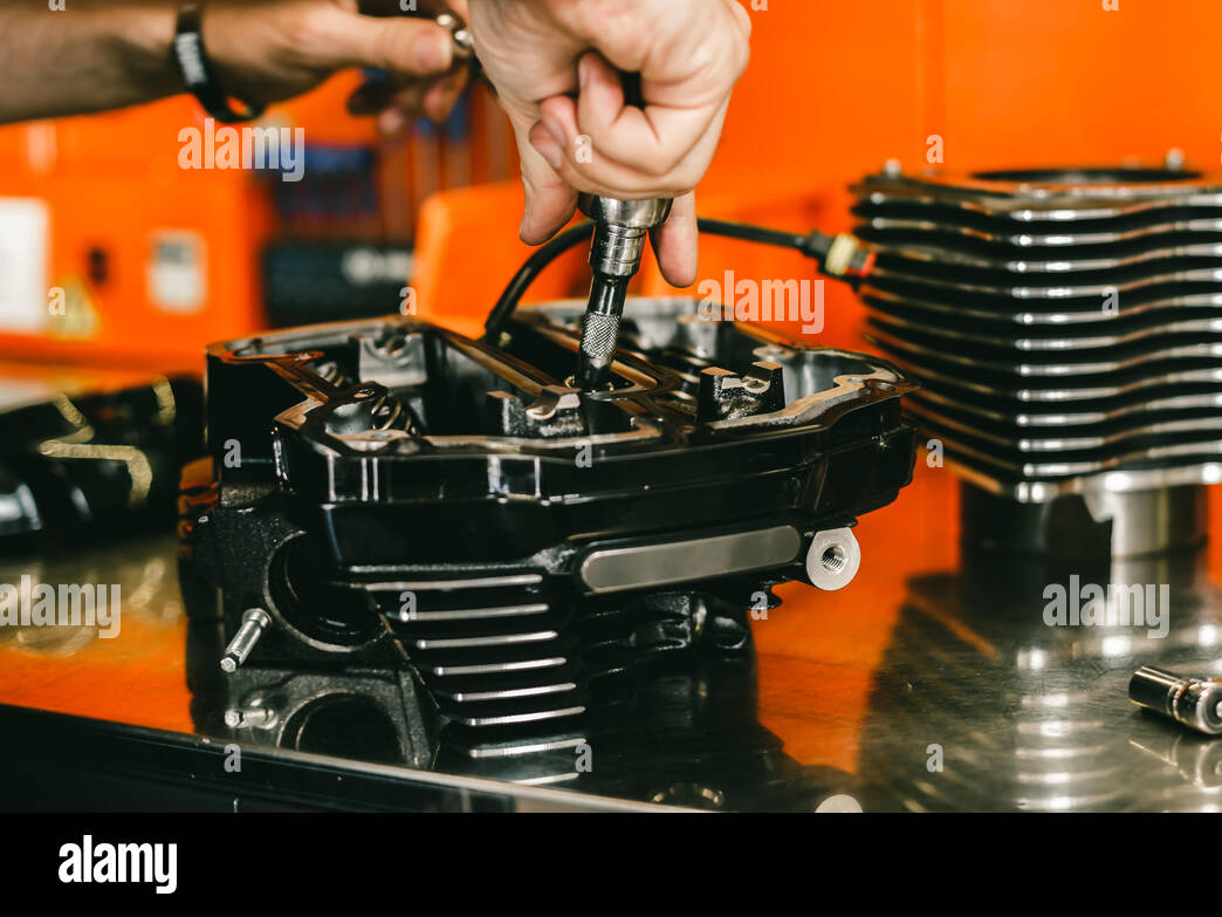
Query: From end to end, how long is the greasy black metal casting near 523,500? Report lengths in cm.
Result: 25.7
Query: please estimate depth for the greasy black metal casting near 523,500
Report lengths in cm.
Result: 68.3
